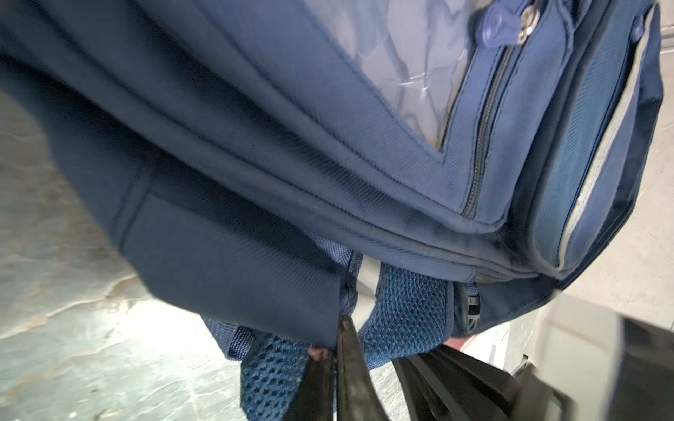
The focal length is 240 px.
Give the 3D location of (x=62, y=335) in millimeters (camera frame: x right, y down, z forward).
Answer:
(-101, 46, 87)

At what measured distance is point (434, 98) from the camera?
0.349 feet

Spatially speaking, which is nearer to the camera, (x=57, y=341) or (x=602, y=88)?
(x=57, y=341)

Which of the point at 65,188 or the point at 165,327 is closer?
the point at 65,188

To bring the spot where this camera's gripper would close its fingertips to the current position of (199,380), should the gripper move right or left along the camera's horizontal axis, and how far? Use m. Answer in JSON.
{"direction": "left", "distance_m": 0.068}

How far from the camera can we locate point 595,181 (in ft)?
0.476

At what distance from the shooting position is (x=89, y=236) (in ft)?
0.279

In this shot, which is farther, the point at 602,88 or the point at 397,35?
the point at 602,88

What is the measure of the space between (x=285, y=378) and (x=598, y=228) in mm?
225

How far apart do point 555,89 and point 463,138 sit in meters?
0.064

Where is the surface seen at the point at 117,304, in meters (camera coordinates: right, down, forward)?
(-0.087, 0.038, 0.094)

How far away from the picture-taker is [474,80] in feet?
0.360

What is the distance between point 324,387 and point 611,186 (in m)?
0.215

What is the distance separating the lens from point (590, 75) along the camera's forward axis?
121 mm

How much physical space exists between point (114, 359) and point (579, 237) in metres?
0.269

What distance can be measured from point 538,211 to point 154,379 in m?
0.215

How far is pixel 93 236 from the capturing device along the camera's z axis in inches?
3.37

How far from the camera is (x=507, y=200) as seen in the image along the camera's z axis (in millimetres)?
129

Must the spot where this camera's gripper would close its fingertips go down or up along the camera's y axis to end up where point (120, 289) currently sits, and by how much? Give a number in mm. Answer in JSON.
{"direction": "up", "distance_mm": 18}

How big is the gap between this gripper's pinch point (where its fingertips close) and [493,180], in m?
0.105

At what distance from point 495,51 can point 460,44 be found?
22 mm

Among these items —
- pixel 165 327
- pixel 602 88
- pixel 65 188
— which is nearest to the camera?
pixel 65 188

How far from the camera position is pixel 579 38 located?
124mm

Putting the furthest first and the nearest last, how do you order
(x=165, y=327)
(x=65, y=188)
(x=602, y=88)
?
(x=602, y=88) > (x=165, y=327) > (x=65, y=188)

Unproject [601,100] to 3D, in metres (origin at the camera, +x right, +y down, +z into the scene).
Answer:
(0.146, -0.052, 0.129)

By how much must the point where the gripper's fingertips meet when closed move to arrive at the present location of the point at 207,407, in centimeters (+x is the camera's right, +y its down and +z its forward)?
(-6.7, 5.1, 3.0)

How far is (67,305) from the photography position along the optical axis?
86mm
